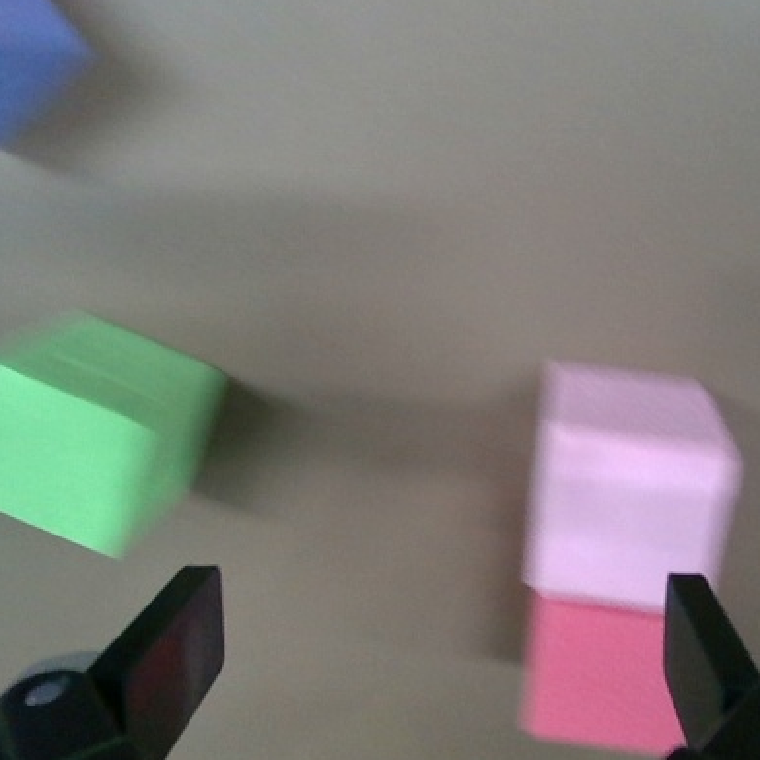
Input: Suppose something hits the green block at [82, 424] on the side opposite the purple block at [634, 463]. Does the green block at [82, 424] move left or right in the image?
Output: right
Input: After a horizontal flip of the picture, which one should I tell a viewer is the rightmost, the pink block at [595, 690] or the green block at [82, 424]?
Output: the green block
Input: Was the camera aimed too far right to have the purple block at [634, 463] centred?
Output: no
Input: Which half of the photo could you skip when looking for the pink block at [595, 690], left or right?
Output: left
